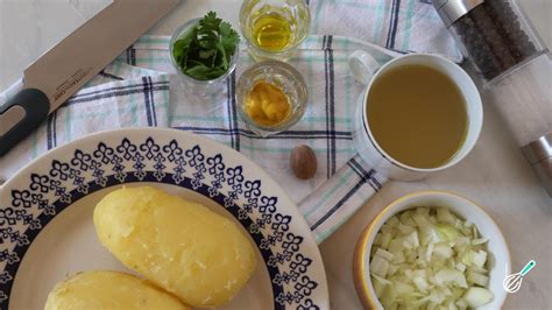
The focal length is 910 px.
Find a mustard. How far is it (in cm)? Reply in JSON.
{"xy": [267, 104], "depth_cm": 68.7}
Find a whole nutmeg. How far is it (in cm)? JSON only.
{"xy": [303, 162], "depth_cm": 67.9}
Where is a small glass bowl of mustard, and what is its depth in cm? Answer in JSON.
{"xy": [271, 97], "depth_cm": 69.1}
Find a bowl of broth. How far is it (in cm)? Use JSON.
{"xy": [417, 117], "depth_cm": 68.1}
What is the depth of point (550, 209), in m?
0.714
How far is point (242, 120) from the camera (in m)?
0.696
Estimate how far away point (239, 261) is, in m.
0.624
